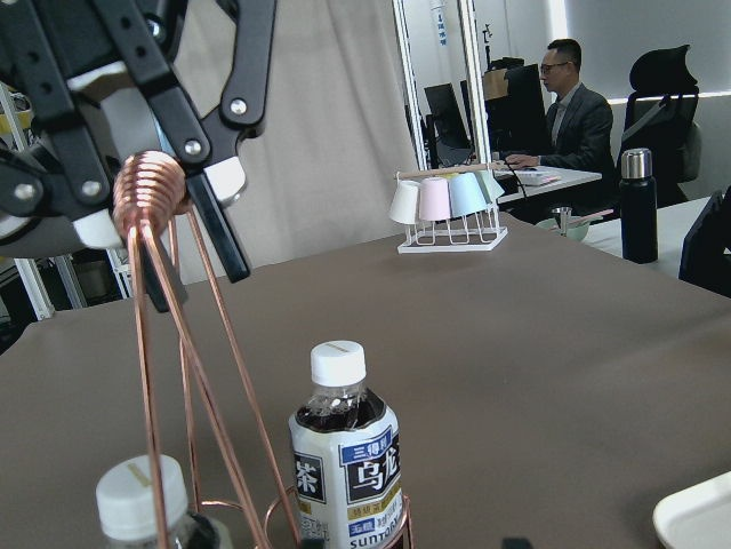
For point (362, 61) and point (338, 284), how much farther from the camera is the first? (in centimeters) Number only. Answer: 73.2
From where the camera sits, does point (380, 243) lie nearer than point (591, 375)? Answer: no
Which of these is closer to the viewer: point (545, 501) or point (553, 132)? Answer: point (545, 501)
